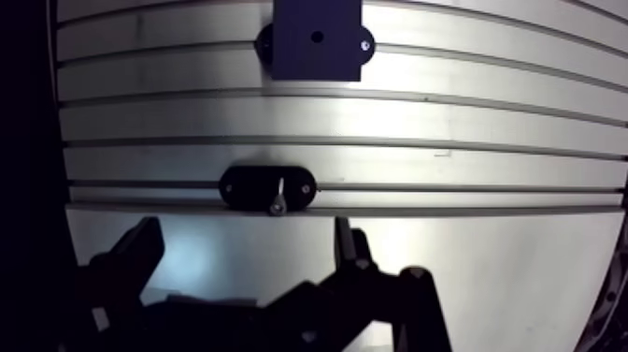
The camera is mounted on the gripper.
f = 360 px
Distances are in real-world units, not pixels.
**Question:** distance between point (x=443, y=136) and point (x=463, y=85)? Reply in plain English.
**Answer:** About 2.4 in, straight-line.

**Question:** What's the range from the camera to point (x=463, y=85)? Reply in plain English.
**Answer:** Around 14.0 in.

**Question:** Along the viewing direction, how far away is point (x=443, y=136)? Reply in plain English.
**Answer:** I'd estimate 14.6 in.

**Question:** Estimate the distance that separates point (x=251, y=222) and point (x=589, y=47). Reply in plain English.
**Answer:** Estimated: 19.0 in.

**Question:** What is the direct line distance between point (x=587, y=195) and point (x=564, y=66)? Reply in plain English.
**Answer:** Straight line: 7.3 in.

**Question:** Tell me how far into the scene point (x=589, y=47) sits, measured from the camera. Reply in plain English.
**Answer:** Close to 13.2 in.

